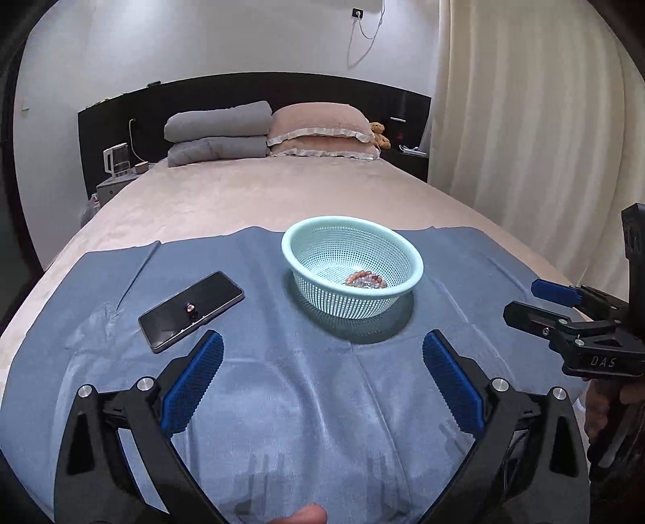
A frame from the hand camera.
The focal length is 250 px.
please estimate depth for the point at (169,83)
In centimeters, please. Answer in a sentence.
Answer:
Relative to the camera, the point at (169,83) sits at a depth of 117 cm.
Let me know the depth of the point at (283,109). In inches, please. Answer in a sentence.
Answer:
The estimated depth of the point at (283,109) from the camera is 54 in.
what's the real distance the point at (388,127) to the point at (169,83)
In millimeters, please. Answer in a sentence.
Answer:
The vector from the point at (388,127) to the point at (169,83) has a length of 1722 mm.
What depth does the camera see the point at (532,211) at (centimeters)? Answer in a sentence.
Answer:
The point at (532,211) appears at a camera distance of 90 cm.
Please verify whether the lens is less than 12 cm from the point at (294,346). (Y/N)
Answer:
N
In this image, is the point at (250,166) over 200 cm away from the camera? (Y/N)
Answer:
N
